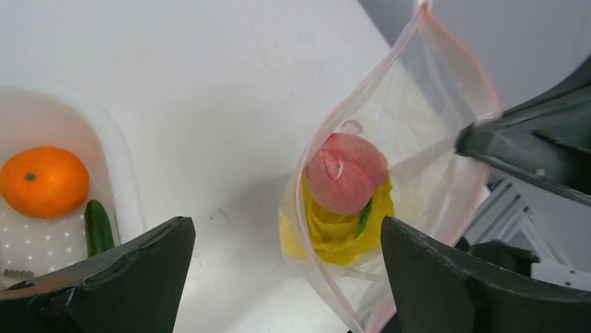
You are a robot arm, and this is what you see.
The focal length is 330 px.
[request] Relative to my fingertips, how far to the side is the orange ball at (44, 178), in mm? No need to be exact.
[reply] 236 millimeters left.
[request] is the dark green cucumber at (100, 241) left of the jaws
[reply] Yes.
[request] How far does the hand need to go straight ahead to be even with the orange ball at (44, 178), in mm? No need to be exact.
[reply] About 123 millimeters.
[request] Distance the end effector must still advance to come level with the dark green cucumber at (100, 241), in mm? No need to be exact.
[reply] About 94 millimeters.
